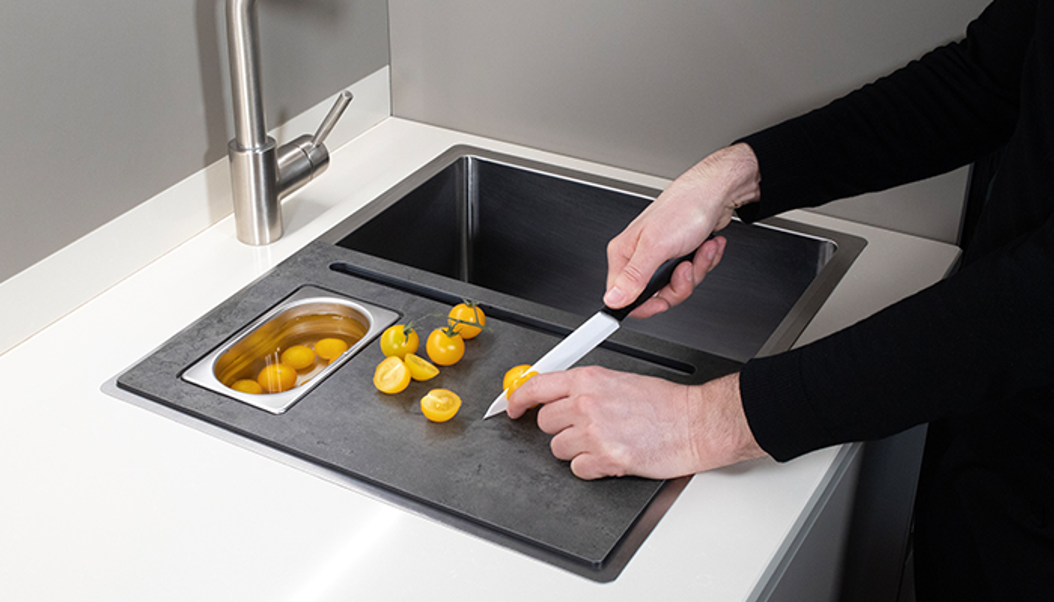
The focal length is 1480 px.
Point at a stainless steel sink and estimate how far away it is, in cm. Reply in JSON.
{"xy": [571, 246], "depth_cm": 145.6}
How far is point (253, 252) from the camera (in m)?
1.272
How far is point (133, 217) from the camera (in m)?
1.229
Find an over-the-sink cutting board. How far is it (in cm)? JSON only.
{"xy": [411, 443], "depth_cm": 104.6}
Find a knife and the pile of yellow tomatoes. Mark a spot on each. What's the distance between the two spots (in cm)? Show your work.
Knife: pixel (592, 331), depth ~ 111.3 cm
Pile of yellow tomatoes: pixel (437, 354), depth ~ 112.1 cm
Difference across the image ~ 11.8 cm
Depth difference = 112.1 - 111.3 = 0.8 cm
Distance = sqrt(difference across the image**2 + depth difference**2) = sqrt(11.8**2 + 0.8**2) = 11.8 cm
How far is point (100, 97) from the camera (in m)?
1.174
